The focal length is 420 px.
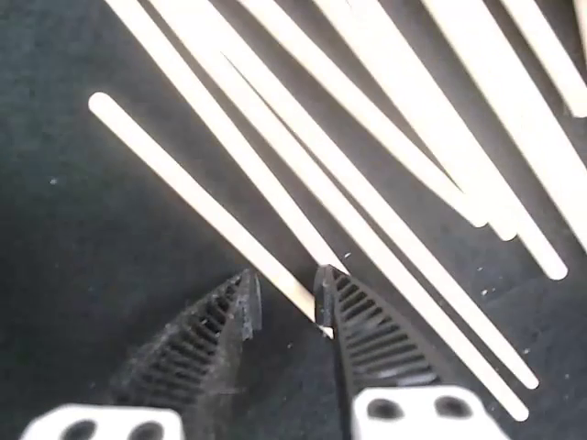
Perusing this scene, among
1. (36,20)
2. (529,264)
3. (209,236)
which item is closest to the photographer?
(36,20)

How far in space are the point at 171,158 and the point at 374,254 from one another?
71 millimetres

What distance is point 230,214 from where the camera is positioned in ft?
0.41

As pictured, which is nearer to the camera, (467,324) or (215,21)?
(215,21)

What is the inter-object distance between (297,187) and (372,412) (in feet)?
0.22

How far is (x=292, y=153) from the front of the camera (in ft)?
0.40

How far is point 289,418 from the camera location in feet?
0.51

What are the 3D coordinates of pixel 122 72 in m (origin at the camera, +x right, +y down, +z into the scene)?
(-0.043, -0.037, 0.109)

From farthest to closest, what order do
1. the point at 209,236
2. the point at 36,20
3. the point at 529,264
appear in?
the point at 529,264
the point at 209,236
the point at 36,20

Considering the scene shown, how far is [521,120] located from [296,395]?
0.12m

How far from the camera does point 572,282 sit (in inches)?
6.09

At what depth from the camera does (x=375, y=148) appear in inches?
4.97

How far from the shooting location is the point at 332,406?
0.16 meters

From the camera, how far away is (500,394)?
0.552 ft

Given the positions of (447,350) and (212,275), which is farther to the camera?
(447,350)

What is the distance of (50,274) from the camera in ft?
0.40

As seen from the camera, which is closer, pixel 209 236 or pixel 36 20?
pixel 36 20

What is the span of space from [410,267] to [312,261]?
0.114ft

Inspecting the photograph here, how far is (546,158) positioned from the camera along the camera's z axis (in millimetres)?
136

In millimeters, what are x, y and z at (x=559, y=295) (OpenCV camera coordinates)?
(101, 30, 156)

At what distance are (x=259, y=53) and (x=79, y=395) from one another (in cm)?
12.3

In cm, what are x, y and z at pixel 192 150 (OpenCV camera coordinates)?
(-2.7, -1.8, 11.8)

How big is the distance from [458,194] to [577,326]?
0.251 ft
